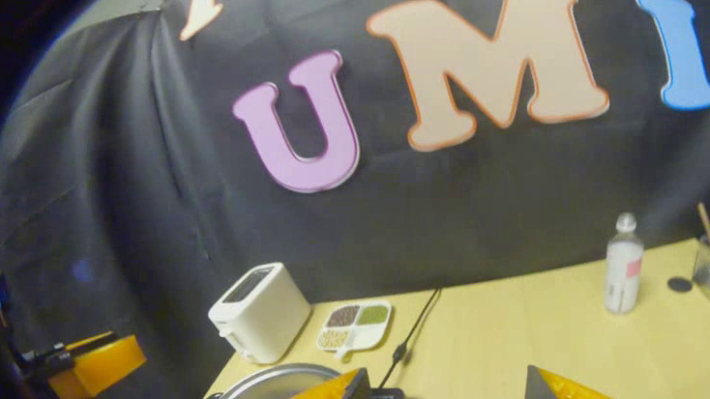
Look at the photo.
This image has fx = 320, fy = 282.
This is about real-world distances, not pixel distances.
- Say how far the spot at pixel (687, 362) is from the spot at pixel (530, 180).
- Looks like 46 centimetres.
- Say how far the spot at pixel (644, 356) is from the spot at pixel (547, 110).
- Looks like 49 centimetres.
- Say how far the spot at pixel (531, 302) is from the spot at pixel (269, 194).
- Looks like 60 centimetres.
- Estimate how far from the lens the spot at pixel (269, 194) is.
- Somewhere near 68 centimetres.
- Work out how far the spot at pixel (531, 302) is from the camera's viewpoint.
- That's 49 centimetres.
